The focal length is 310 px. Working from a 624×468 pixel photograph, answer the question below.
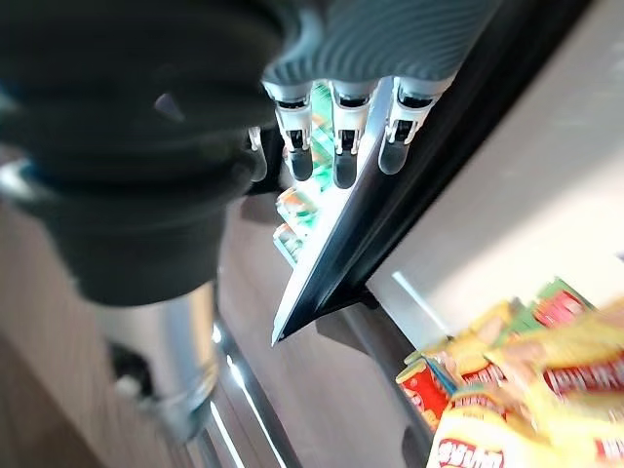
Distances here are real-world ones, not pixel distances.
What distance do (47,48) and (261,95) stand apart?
33 millimetres

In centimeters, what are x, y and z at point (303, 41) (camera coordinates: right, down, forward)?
(0.1, -4.7, 7.0)

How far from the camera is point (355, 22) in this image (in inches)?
2.62

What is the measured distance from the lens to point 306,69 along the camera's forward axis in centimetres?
7.8

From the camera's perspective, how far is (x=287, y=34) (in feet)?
0.207

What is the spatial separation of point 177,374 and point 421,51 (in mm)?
103

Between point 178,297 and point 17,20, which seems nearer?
point 17,20

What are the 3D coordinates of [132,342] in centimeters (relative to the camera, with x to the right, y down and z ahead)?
(-3.8, 2.1, 7.1)

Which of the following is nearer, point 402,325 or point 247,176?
point 247,176

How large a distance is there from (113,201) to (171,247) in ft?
0.044

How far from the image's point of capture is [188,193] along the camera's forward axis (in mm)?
61

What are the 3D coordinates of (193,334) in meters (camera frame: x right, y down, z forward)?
(-0.026, 0.021, 0.076)

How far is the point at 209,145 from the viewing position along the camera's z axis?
0.198 feet

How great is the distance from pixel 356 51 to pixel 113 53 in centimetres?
5.4

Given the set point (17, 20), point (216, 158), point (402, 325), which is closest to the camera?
point (17, 20)

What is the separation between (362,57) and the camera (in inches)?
3.02

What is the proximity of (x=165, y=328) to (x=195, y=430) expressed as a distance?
0.041 meters

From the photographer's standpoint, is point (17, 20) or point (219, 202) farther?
point (219, 202)

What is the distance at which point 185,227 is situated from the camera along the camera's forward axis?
0.064 m

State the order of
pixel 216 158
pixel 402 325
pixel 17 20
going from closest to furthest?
pixel 17 20 → pixel 216 158 → pixel 402 325

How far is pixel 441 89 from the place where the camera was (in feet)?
0.337

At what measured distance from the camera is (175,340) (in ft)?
0.241
